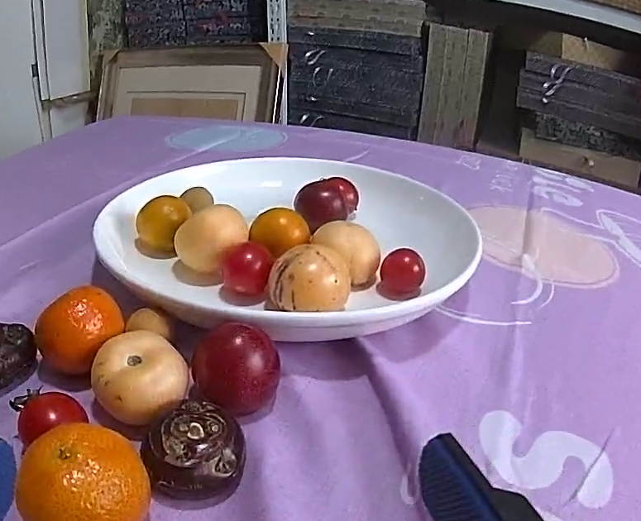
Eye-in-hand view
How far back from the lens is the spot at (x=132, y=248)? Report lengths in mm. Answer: 326 mm
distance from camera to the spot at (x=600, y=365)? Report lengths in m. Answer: 0.271 m
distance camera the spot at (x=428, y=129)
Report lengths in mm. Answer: 1380 mm
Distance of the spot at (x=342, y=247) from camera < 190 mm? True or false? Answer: false
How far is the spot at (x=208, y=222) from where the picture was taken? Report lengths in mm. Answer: 293 mm
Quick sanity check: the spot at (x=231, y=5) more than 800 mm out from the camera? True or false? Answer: true
